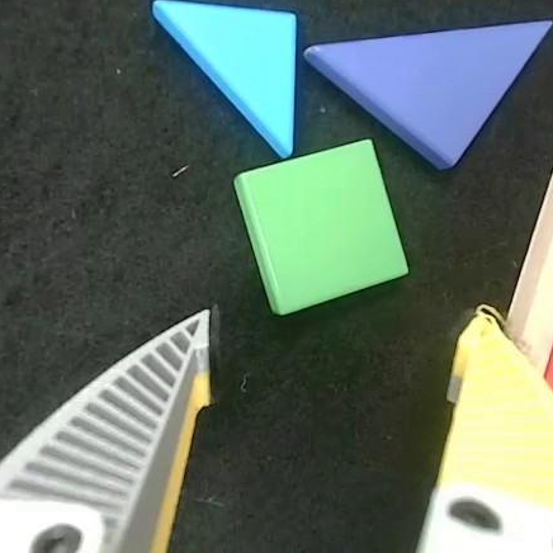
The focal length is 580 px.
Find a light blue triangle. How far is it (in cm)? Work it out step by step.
Position in the image: (240, 61)
Opposite edges: (215, 84), (292, 14)
Span in the image = sqrt((292 - 215)**2 + (84 - 14)**2) = 104 px
True span ~ 2.5 cm
Distance from the camera = focal length * true span / span in the image = 580 * 2.5 / 104 = 13.9 cm
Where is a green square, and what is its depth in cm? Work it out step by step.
Position in the image: (320, 225)
Opposite edges: (252, 247), (391, 207)
Span in the image = sqrt((391 - 252)**2 + (247 - 207)**2) = 145 px
True span ~ 3.6 cm
Distance from the camera = focal length * true span / span in the image = 580 * 3.6 / 145 = 14.4 cm
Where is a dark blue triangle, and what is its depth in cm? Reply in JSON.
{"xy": [430, 81], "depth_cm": 14.4}
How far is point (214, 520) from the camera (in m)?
0.144
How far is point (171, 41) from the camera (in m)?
0.141
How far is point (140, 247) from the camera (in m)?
0.140
